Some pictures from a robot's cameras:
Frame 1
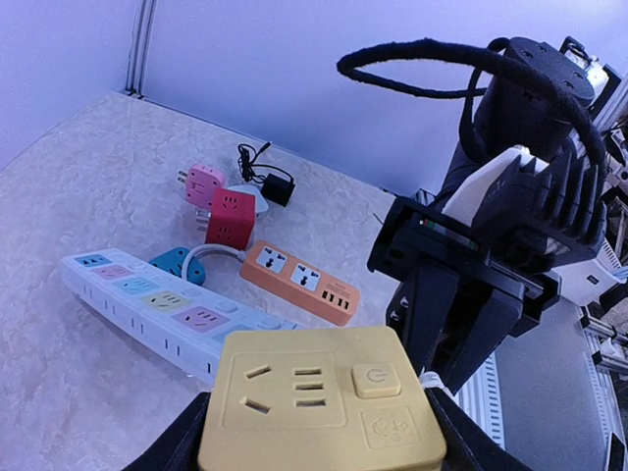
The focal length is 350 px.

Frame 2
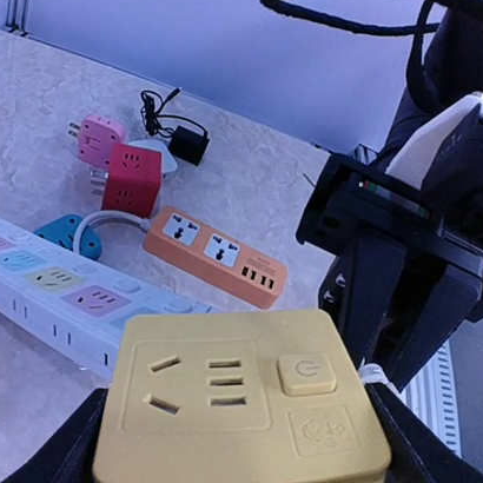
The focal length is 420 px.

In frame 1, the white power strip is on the left.
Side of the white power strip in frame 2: left.
